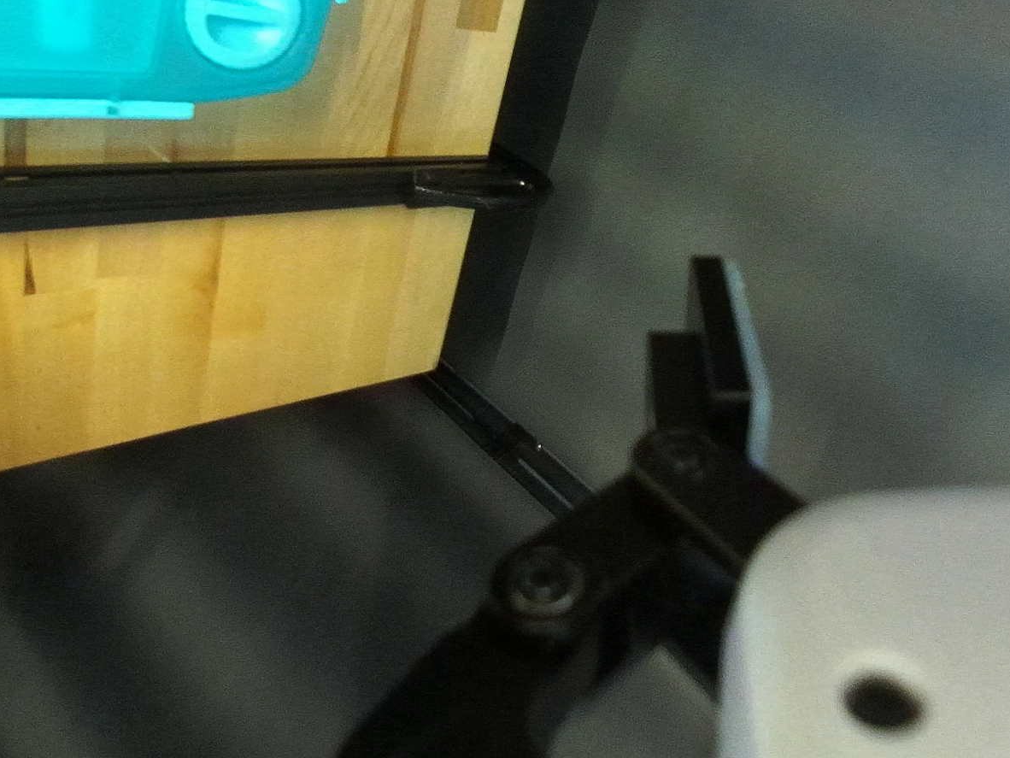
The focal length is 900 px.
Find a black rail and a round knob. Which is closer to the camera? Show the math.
Black rail: pixel (162, 194), depth: about 39.8 cm
Round knob: pixel (241, 8), depth: about 31.7 cm
Compare the depths: 31.7 < 39.8
Closer: round knob
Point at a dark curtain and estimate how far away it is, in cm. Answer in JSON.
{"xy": [982, 143], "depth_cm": 50.3}
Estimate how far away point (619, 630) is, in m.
0.11
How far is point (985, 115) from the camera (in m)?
0.50
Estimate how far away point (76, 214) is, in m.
0.37
